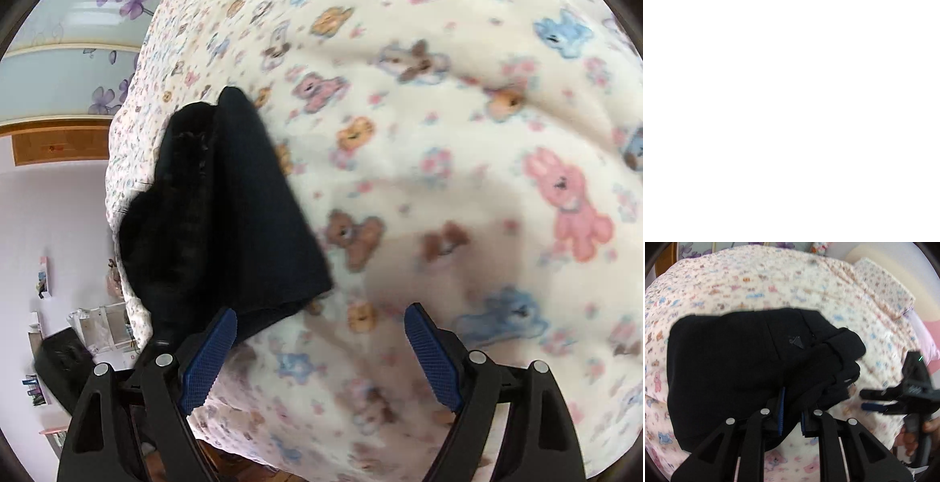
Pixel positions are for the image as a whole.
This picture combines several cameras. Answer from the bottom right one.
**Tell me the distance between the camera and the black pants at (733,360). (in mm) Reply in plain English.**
Maybe 137 millimetres.

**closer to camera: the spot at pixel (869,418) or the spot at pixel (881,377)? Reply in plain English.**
The spot at pixel (869,418), it seems.

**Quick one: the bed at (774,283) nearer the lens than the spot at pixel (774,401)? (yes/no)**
No

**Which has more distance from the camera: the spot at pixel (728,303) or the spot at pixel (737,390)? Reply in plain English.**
The spot at pixel (728,303) is deeper.

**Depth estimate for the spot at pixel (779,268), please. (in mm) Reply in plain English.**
The camera is 398 millimetres from the spot at pixel (779,268).

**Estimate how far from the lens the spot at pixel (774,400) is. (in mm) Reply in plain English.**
91 millimetres or so.

